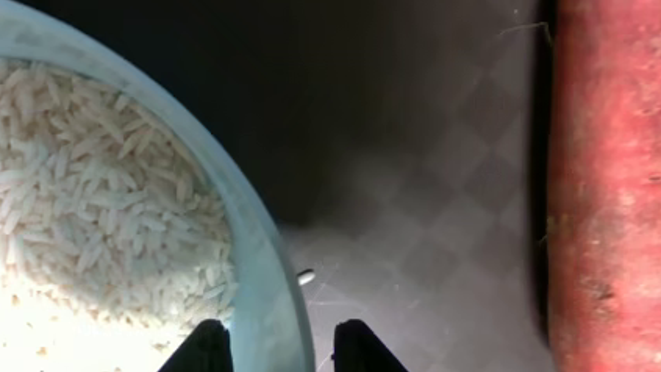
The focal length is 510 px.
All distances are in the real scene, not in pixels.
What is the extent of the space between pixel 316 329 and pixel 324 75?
6.2 centimetres

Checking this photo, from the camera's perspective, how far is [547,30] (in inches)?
4.60

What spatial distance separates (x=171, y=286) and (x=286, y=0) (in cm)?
6.7

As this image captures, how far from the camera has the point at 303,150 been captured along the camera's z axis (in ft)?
0.380

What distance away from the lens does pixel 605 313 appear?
112 mm

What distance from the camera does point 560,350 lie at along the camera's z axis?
0.406ft

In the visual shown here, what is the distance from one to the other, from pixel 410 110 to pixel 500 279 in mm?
49

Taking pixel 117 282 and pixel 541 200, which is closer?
pixel 117 282

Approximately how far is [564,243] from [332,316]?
0.055 metres

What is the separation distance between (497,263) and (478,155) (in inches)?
1.11

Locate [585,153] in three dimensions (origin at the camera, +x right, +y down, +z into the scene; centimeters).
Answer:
(5.1, -0.7, 10.8)

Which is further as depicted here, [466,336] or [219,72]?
[466,336]

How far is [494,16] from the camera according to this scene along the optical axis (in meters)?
0.115

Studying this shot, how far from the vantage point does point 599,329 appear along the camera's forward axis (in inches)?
4.46

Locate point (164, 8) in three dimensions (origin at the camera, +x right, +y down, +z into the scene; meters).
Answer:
(-0.035, -0.038, 0.104)

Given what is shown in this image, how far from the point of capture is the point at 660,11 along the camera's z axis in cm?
10.1

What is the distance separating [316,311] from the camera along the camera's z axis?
0.127 metres

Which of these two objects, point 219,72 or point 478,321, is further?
point 478,321

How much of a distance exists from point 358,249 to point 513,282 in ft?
0.133

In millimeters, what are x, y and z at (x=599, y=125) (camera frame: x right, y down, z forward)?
(53, -12, 105)

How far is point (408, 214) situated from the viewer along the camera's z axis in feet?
0.406
